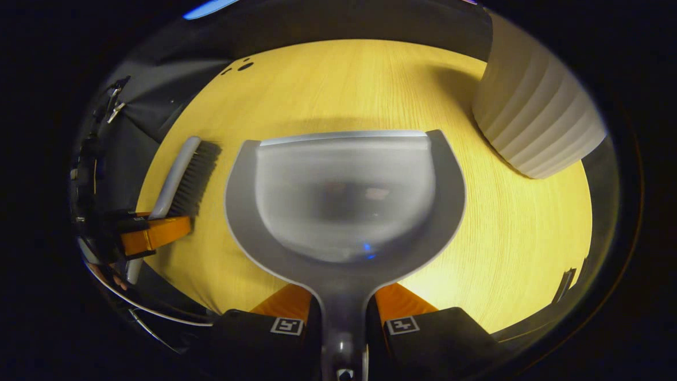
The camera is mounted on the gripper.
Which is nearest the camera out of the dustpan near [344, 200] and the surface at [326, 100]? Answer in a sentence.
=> Between the surface at [326, 100] and the dustpan near [344, 200], the nearer to the camera turns out to be the dustpan near [344, 200].
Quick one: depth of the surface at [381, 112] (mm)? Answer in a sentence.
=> The distance from the camera to the surface at [381, 112] is 222 millimeters.
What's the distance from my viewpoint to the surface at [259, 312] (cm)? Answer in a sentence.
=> The distance between the lens and the surface at [259, 312] is 7.0 centimeters.
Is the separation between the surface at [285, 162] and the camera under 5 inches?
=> No
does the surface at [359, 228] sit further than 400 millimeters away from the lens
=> No
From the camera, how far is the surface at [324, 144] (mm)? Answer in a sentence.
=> The depth of the surface at [324, 144] is 173 millimeters.
